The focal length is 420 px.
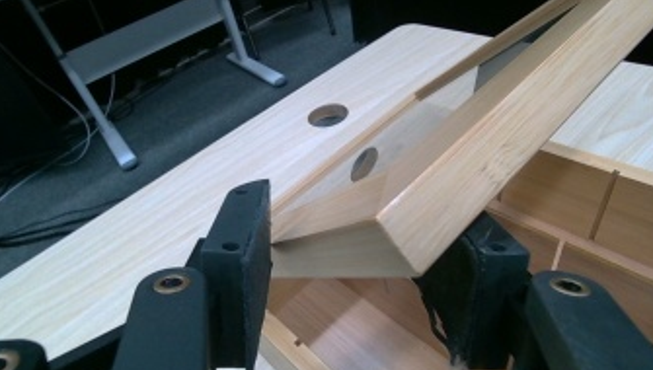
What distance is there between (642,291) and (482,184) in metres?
0.20

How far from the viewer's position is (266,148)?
50.4 centimetres

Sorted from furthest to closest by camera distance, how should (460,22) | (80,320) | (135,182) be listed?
(135,182), (460,22), (80,320)

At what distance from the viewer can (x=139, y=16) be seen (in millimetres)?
2028

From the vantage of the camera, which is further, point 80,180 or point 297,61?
point 297,61

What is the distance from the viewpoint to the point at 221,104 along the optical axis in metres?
2.12

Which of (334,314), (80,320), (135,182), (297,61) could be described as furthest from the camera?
(297,61)

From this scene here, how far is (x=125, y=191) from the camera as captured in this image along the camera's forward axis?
1.72m

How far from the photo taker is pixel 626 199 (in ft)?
0.90

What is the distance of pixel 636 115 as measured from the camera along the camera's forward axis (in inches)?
16.50

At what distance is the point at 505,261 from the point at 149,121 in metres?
2.28

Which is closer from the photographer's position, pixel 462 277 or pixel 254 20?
pixel 462 277

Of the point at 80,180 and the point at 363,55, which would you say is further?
the point at 80,180

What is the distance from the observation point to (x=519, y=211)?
1.124ft

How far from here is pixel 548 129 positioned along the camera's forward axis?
0.09 m

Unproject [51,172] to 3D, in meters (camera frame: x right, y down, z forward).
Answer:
(-1.314, -0.061, 1.959)

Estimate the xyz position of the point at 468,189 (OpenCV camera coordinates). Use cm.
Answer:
(2.6, 0.1, 7.9)

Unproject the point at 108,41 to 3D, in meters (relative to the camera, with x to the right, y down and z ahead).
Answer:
(-1.026, -0.674, 1.952)

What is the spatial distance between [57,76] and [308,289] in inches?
88.46

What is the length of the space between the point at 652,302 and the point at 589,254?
36 mm

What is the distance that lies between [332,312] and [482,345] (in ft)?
0.81

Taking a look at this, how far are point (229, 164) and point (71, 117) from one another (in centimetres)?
215.1

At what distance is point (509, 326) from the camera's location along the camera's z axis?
78 millimetres
